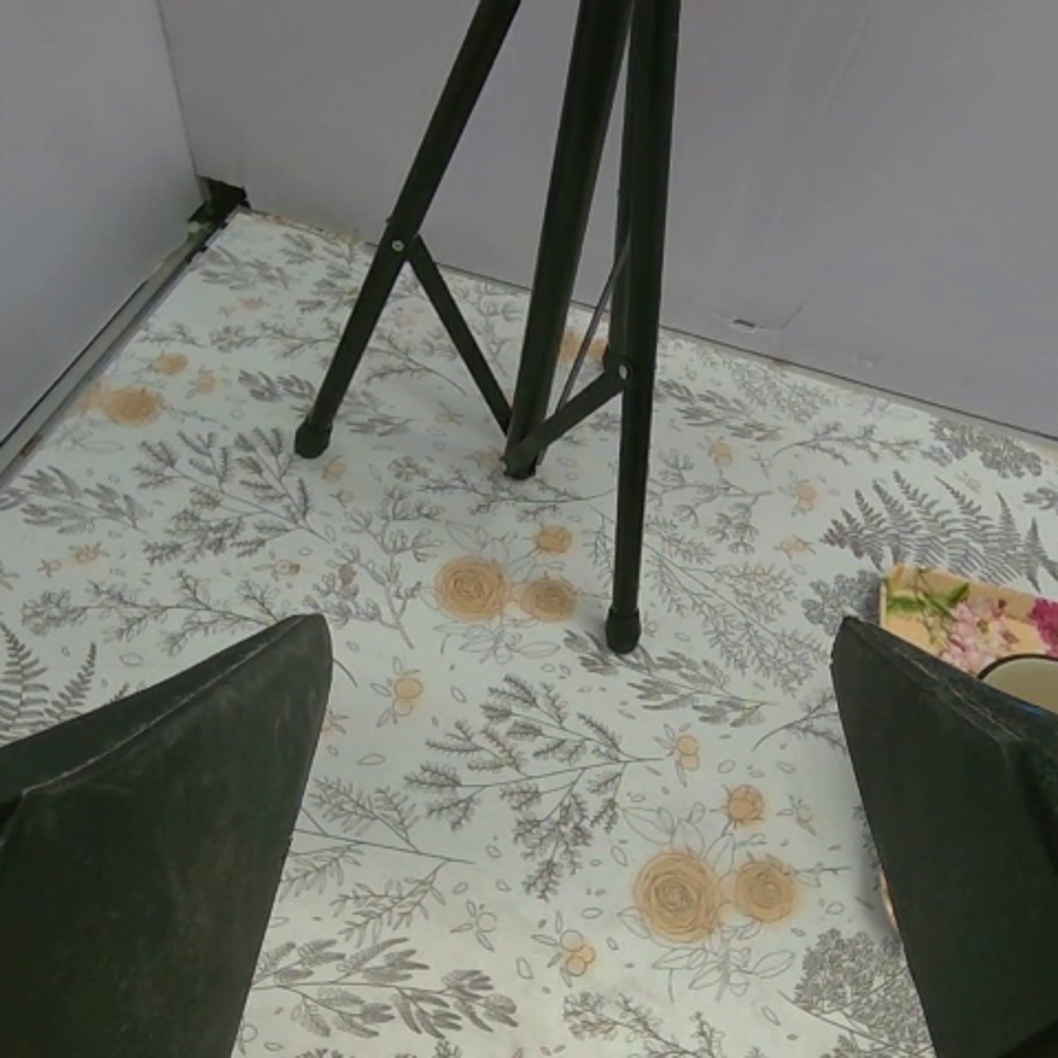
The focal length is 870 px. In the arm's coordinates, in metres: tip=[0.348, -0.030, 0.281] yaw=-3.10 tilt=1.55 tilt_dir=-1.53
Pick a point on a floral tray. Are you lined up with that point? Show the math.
Floral tray: pixel (968, 622)
Going straight down, the gripper lands at: (455, 973)
Offset right in the picture: about 0.274 m
Offset up in the picture: about 0.195 m
Picture right, in the arm's axes = (cos(yaw), sin(yaw)) = (cos(-3.10), sin(-3.10)) = (-0.999, -0.042)
Picture up, in the arm's axes = (-sin(yaw), cos(yaw)) = (0.042, -0.999)
Move = offset right * picture right + offset up * picture up = 0.274 * (-0.999, -0.042) + 0.195 * (0.042, -0.999) = (-0.266, -0.206) m
Goal = tip + move = (0.348, -0.030) + (-0.266, -0.206) = (0.082, -0.236) m
Distance to move = sqrt((-0.266)^2 + (-0.206)^2) = 0.336 m
Lined up (within 0.02 m)? 0.336 >= 0.02, so no
